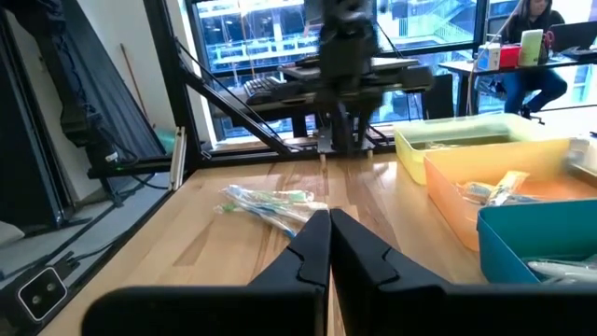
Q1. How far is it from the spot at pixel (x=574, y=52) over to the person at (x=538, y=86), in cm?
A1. approx. 59.0 cm

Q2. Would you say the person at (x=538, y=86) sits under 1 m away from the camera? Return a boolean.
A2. false

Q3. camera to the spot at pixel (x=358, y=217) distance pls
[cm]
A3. approx. 45.9 cm

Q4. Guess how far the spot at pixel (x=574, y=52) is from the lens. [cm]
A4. approx. 207.1 cm

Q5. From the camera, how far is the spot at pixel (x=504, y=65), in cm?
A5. approx. 199.4 cm

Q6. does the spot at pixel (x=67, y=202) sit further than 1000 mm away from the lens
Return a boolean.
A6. true

